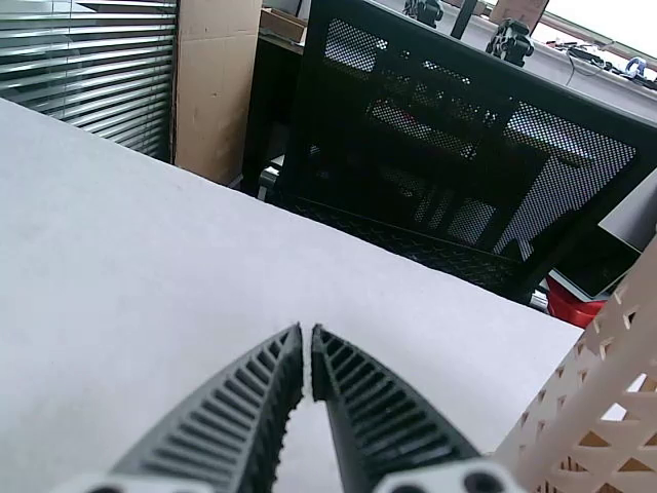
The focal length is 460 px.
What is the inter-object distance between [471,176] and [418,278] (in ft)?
0.773

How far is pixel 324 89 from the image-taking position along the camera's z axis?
0.587m

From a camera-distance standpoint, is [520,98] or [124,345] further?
[520,98]

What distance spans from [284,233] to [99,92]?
51.4 centimetres

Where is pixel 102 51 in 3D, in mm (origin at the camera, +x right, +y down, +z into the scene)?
(-342, -294, 699)

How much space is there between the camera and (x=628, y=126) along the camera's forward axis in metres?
0.479

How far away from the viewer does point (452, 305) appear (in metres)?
0.386

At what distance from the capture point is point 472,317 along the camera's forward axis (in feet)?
1.255

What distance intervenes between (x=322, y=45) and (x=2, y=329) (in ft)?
1.500

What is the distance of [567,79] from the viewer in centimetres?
174.6

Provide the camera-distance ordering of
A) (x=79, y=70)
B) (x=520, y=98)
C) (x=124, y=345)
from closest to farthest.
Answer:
(x=124, y=345) < (x=520, y=98) < (x=79, y=70)

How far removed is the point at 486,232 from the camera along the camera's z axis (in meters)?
0.651

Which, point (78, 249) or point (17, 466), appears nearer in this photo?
point (17, 466)

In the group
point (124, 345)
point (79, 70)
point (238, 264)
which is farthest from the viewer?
point (79, 70)

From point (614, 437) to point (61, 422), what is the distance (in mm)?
221

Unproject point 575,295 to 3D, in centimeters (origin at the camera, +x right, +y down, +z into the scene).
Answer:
(65.9, 12.7, 124.9)

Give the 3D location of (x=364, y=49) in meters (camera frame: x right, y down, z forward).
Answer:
(0.039, -0.223, 0.523)

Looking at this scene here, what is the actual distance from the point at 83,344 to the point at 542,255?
1.993 feet

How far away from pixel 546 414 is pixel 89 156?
1.213 feet

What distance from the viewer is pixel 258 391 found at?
0.349 feet

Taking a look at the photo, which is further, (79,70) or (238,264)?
(79,70)

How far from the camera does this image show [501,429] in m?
0.289

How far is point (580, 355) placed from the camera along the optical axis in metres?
0.191
